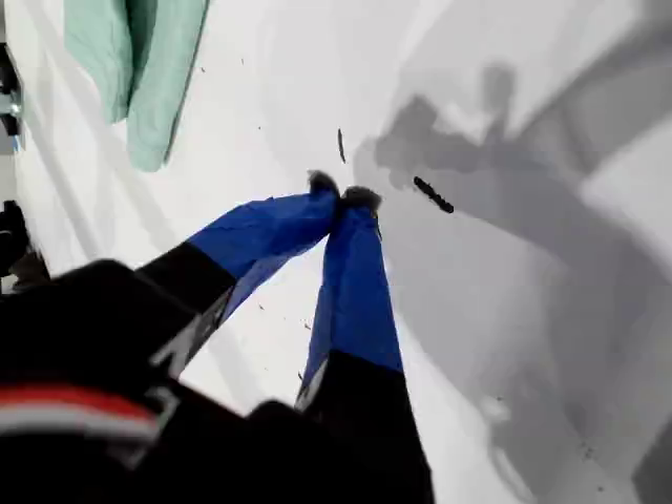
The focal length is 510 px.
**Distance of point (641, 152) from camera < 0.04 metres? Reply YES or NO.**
NO

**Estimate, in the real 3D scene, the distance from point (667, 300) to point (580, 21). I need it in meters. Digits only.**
0.056

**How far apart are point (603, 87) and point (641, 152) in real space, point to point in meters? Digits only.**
0.014

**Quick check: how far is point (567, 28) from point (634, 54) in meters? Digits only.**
0.014

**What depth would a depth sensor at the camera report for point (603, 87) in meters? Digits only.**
0.099

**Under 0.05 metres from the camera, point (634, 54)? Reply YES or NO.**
NO

